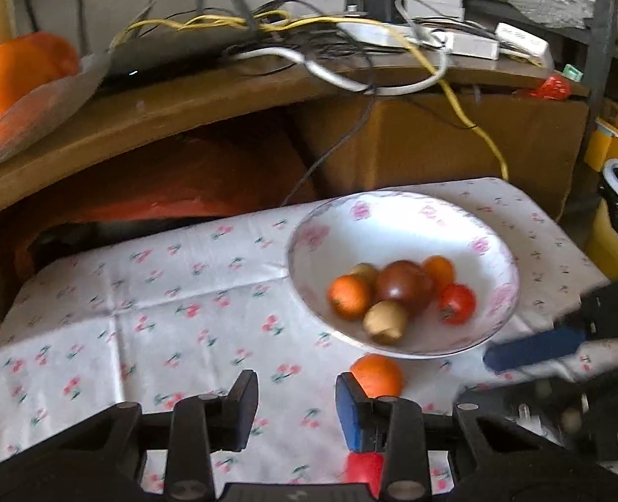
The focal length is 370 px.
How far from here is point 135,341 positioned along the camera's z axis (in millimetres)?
252

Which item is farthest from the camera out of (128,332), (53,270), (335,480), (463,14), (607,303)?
(463,14)

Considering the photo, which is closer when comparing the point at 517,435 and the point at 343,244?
the point at 517,435

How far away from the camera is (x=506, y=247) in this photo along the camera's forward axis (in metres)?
0.281

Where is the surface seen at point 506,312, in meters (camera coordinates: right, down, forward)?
(0.140, 0.040, 0.233)

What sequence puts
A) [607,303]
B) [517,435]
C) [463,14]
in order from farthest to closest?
[463,14] → [607,303] → [517,435]

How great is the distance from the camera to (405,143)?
37.1cm

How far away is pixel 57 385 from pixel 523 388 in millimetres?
290

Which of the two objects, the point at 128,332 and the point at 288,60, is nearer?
the point at 128,332

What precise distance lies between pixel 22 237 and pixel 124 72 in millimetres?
190

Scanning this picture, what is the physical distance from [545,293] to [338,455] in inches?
9.22

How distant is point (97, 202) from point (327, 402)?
0.278 metres

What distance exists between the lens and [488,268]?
0.286 meters

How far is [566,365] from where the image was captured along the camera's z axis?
0.746 feet

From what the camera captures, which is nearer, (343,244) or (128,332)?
(128,332)

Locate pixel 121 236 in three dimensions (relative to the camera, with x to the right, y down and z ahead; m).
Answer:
(-0.190, -0.019, 0.343)

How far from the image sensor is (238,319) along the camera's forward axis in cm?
27.3

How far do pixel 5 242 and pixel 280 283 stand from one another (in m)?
0.284

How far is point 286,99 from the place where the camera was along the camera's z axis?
0.281m

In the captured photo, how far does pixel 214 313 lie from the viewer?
0.906ft

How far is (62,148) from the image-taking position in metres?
0.204

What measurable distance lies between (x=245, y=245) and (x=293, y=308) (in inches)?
3.21

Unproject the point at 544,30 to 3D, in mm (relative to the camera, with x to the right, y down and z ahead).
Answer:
(449, -438, 508)
